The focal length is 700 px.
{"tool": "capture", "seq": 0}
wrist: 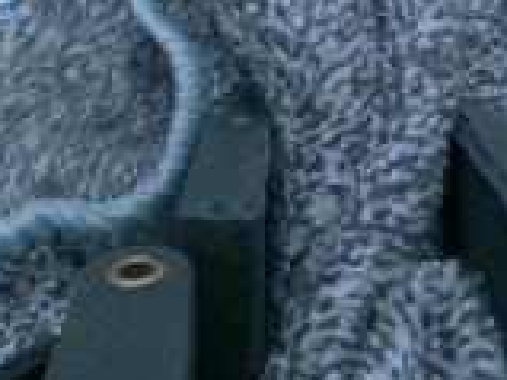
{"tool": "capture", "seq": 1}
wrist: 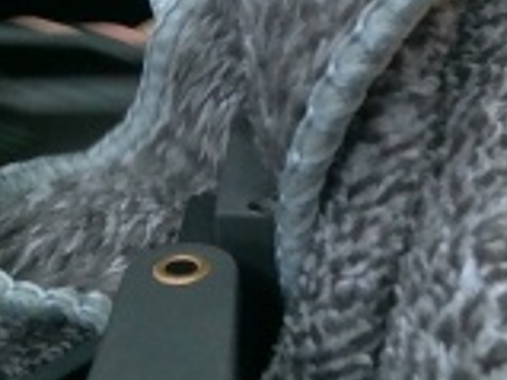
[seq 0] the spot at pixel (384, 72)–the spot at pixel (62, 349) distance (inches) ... 2
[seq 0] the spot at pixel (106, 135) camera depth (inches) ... 4
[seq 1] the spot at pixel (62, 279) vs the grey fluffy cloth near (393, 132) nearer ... grey fluffy cloth near (393, 132)
